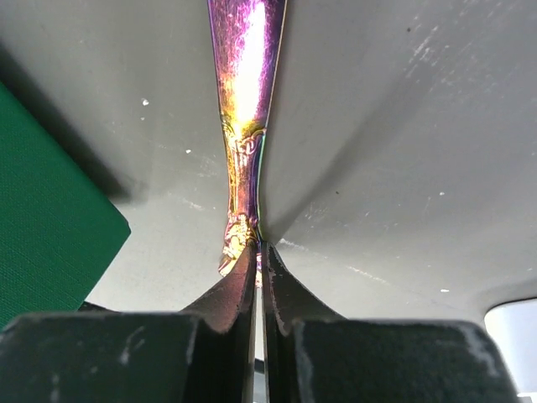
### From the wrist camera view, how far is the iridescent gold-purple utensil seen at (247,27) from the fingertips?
Around 0.095m, I'd say.

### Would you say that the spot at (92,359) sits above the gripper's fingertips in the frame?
No.

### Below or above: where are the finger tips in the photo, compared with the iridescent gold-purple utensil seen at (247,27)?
The finger tips appear below the iridescent gold-purple utensil seen at (247,27) in the photo.

